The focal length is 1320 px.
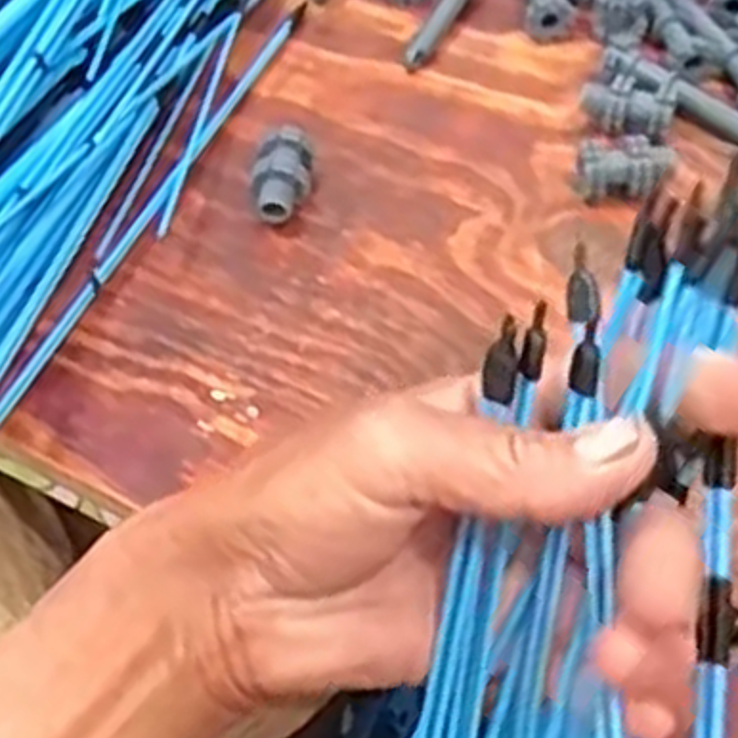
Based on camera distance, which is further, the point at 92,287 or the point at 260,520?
the point at 92,287

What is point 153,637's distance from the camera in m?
0.34

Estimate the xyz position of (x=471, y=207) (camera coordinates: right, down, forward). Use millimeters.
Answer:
(42, -67, 541)

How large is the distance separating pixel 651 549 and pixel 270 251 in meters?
0.27

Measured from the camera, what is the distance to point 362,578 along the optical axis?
32.6cm

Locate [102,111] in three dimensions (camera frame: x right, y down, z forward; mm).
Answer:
(-111, -107, 542)

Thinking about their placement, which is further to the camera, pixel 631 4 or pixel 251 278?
pixel 631 4

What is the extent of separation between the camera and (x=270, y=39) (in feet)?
2.00

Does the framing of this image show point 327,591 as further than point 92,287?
No

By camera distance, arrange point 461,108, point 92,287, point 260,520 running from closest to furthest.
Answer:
point 260,520, point 92,287, point 461,108

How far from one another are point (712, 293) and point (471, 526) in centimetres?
8.2

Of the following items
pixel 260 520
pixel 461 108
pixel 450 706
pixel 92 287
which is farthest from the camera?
pixel 461 108

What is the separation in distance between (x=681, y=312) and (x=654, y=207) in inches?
1.06

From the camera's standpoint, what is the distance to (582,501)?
0.994 ft

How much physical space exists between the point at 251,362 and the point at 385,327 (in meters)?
0.05

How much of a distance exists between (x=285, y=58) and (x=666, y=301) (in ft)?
1.10

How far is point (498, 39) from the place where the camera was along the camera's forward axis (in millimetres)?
610

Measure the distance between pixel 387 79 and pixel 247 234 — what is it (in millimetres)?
108

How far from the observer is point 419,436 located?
0.30 metres

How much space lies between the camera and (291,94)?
59.0 centimetres

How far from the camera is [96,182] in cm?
53.8

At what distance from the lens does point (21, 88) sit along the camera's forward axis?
1.680 feet

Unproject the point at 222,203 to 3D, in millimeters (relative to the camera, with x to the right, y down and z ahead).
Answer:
(-62, -70, 555)
